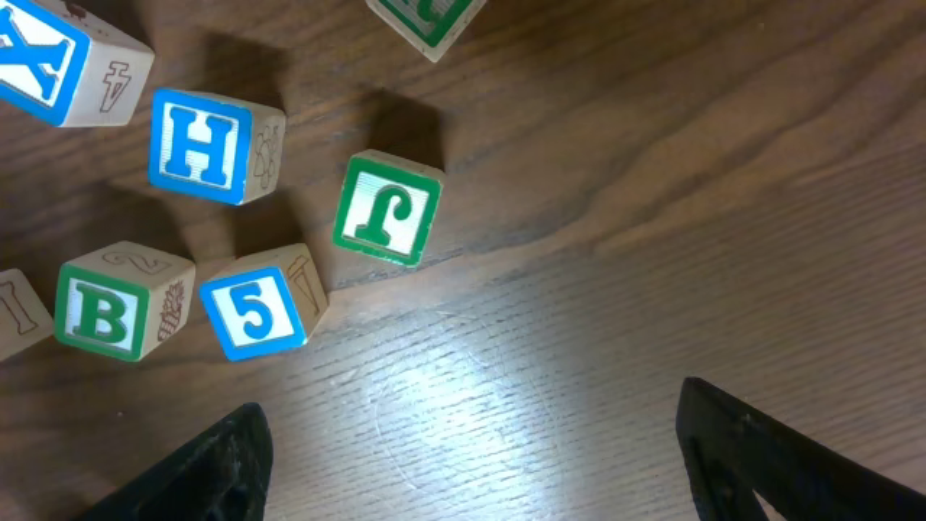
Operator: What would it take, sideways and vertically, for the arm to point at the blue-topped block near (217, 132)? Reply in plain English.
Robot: Move 7.4 cm left and 4.7 cm up to align with the blue-topped block near (217, 132).
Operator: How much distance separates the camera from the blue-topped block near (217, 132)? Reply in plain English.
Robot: Somewhere near 14.2 cm.
